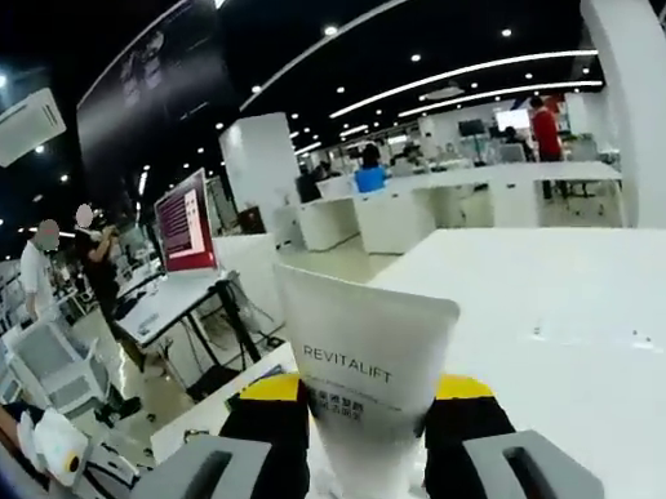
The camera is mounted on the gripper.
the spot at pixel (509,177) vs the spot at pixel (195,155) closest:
The spot at pixel (509,177)
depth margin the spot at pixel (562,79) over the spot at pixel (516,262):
2.63 m
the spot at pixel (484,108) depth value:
4.41 m
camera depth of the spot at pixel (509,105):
4.25 m
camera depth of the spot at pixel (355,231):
4.16 m
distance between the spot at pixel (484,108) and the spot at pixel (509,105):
0.62 m
